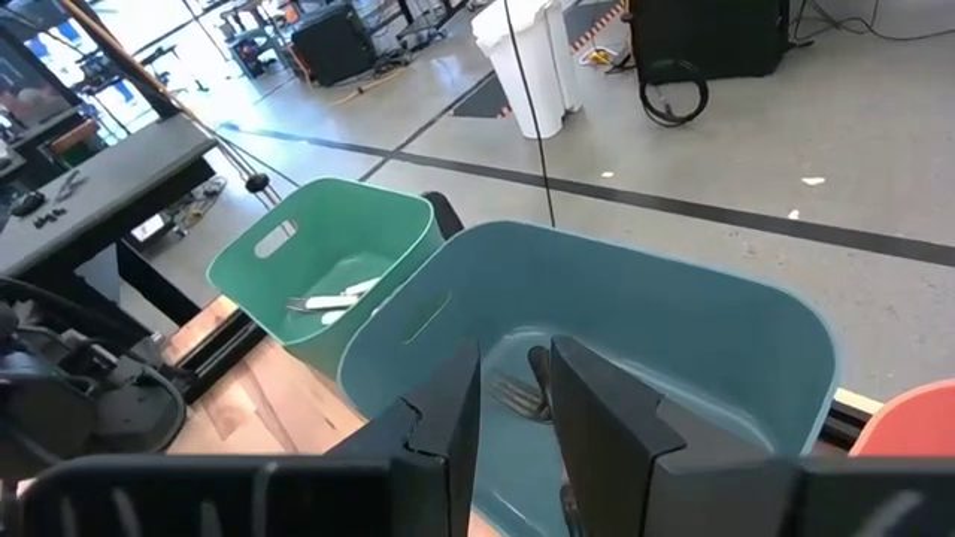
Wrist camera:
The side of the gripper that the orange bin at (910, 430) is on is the right.
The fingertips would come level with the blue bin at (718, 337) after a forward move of 0.18 metres.
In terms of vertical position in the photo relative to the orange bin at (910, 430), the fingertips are further up.
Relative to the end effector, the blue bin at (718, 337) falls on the right.
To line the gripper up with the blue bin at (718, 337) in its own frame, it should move 0.14 metres right and 0.09 metres down.
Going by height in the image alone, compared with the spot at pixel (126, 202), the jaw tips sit lower.
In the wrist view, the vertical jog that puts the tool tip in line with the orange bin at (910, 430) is 0.08 metres down.
